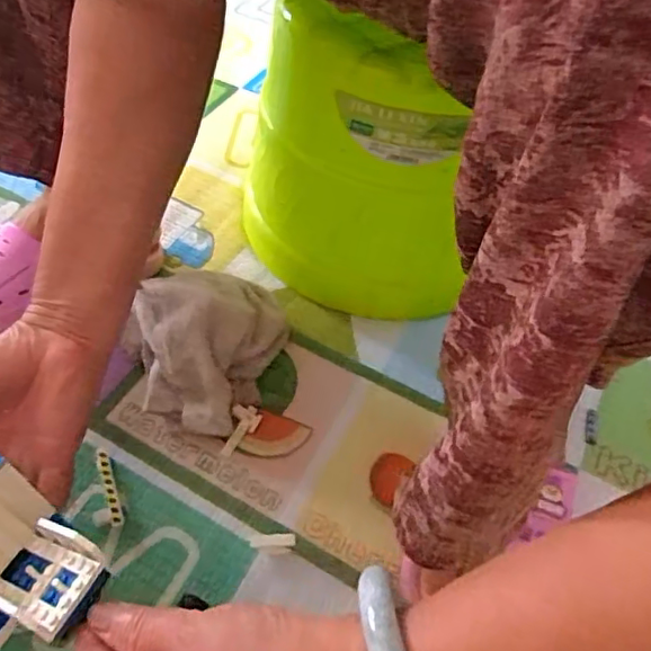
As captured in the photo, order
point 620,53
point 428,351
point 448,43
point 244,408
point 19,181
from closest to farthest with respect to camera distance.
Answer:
point 620,53 < point 448,43 < point 244,408 < point 428,351 < point 19,181

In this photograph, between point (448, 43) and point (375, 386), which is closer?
point (448, 43)

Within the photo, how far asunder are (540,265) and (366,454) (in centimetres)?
32.4

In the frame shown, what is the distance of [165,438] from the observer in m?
0.51

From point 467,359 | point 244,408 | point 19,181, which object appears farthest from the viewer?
point 19,181

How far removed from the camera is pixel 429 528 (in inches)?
13.00

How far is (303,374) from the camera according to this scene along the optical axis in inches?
22.28

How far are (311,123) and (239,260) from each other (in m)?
0.18

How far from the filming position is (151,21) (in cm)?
34.1

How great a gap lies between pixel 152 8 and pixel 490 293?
0.24 m

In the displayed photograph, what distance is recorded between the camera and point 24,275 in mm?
513

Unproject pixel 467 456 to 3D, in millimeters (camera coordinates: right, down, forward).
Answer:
(61, 56, 283)

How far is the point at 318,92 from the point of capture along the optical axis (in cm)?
50.6

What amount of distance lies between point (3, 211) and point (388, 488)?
1.572 ft

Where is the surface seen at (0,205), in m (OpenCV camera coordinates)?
(-0.347, -0.129, 0.644)

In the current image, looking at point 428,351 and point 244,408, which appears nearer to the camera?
point 244,408

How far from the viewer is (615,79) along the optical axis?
16.0 cm

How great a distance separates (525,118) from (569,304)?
61 mm

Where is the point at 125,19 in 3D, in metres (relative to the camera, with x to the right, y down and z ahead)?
(-0.114, -0.175, 0.339)

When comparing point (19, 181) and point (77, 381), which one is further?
point (19, 181)

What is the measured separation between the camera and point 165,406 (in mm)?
508

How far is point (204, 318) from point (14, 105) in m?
0.23

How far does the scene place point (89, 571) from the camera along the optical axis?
294 millimetres
